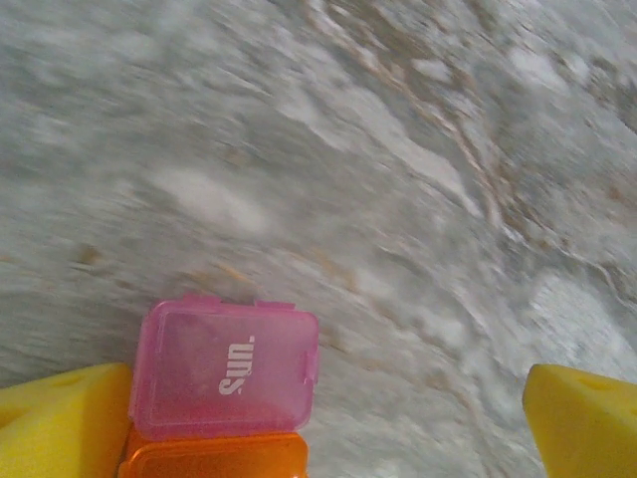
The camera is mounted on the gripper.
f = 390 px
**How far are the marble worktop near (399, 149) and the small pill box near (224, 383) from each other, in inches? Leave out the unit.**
3.8

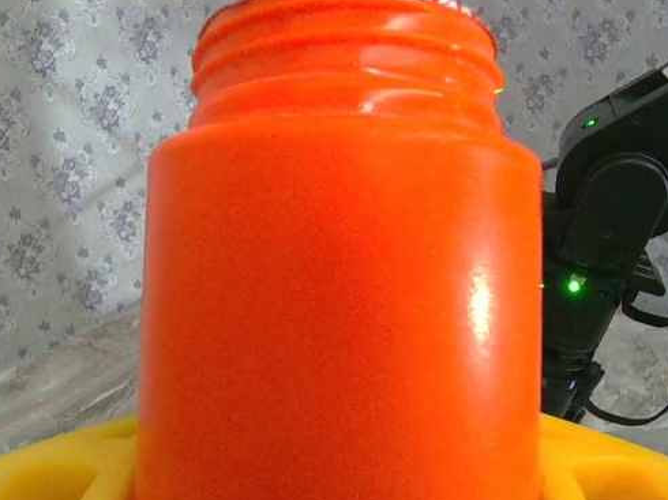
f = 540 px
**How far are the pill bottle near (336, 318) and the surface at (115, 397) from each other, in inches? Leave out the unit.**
19.7

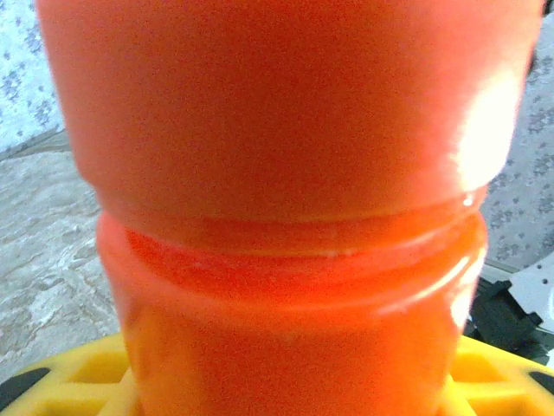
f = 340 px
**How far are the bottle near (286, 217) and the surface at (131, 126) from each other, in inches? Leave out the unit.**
0.9

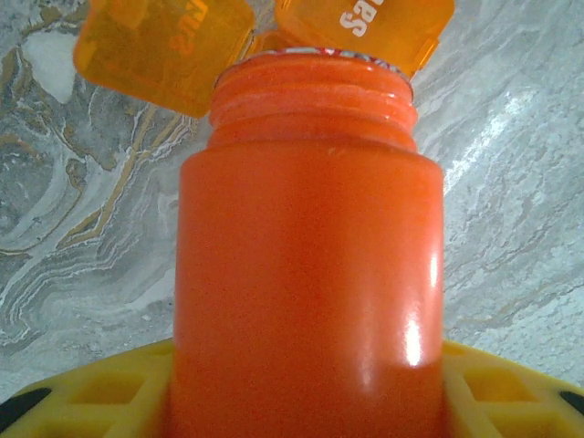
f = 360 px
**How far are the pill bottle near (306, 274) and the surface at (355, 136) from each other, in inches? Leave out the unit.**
1.0

